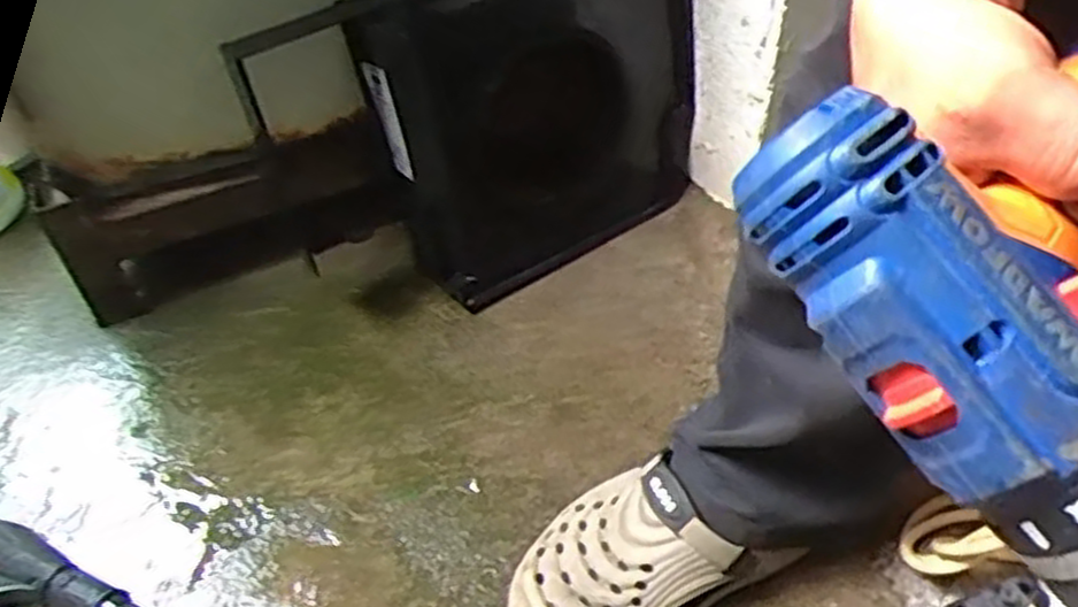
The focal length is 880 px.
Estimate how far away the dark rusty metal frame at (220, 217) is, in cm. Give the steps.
Edge pixels: (69, 275), (399, 178)
Real size ≈ 36.5 cm
Size in pixels = √((399 - 69)² + (275 - 178)²) = 344 px
Depth = focal length × real size / size in pixels = 880 × 36.5 / 344 = 93.4 cm
